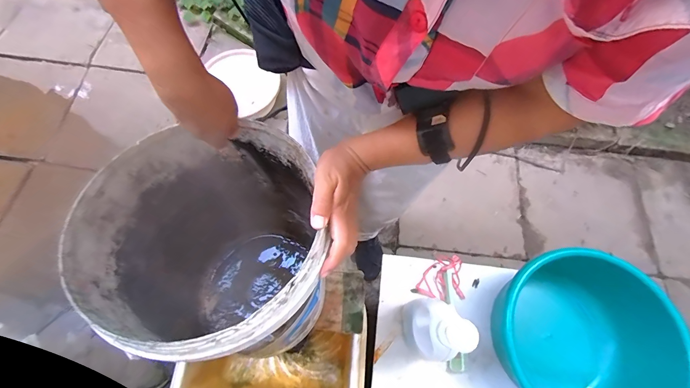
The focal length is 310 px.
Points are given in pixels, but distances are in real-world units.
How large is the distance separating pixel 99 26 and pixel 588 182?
2.423m

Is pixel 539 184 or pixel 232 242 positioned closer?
pixel 232 242

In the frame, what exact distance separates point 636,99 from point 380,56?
197 mm

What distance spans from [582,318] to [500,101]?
660mm

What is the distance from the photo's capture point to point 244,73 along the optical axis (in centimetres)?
133.7

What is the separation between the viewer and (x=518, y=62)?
8.52 inches

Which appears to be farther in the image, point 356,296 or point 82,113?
point 82,113

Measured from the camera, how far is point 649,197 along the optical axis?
4.218 ft

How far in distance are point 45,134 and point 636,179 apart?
2.558 m

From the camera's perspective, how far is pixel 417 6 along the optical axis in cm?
19.8

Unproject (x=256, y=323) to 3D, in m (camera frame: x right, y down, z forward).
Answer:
(-0.090, 0.131, 0.315)

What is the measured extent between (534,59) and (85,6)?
2212 mm

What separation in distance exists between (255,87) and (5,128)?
1.058 m

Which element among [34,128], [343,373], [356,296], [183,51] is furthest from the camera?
[34,128]

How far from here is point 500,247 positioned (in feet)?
3.875

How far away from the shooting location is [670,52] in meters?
0.200

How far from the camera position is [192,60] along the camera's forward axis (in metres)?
0.297

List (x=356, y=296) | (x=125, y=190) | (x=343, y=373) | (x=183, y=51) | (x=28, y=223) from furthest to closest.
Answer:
(x=28, y=223) > (x=343, y=373) > (x=356, y=296) > (x=125, y=190) > (x=183, y=51)

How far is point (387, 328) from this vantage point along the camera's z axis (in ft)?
2.407

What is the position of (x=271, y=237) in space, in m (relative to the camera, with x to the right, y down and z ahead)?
(-0.171, 0.102, 0.719)

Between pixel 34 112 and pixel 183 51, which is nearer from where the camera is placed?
pixel 183 51

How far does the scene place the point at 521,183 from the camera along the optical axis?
1.281m

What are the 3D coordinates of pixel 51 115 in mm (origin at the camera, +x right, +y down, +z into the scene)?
(-1302, -346, 1377)
